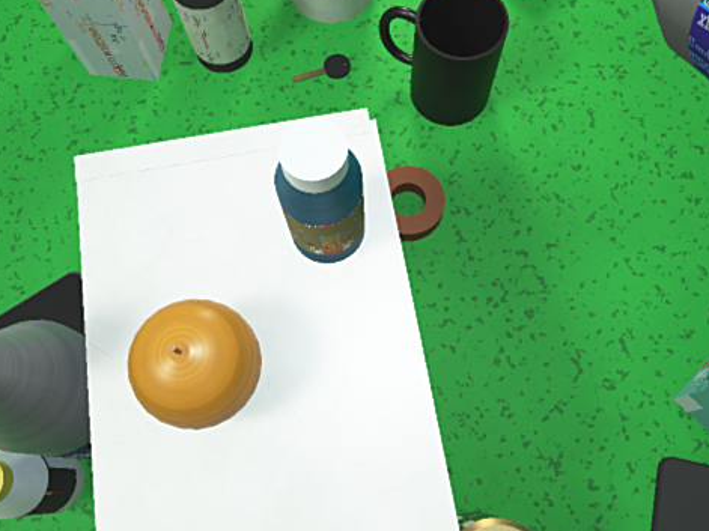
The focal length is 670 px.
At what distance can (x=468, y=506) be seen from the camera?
53.2 centimetres

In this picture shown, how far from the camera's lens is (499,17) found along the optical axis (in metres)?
0.567

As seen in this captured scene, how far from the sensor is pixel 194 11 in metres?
0.579

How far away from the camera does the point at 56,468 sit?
0.505 m

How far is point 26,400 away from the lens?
0.348 metres

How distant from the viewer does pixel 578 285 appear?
586 mm

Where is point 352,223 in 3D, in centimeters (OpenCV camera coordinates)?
(-0.1, -2.1, 33.5)

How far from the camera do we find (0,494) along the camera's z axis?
17.62 inches

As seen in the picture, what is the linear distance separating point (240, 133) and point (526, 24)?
0.395 m

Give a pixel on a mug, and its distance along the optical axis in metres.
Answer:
(456, 33), 0.623 metres

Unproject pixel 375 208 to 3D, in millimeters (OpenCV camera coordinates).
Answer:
(12, -33, 384)

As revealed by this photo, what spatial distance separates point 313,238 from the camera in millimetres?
337
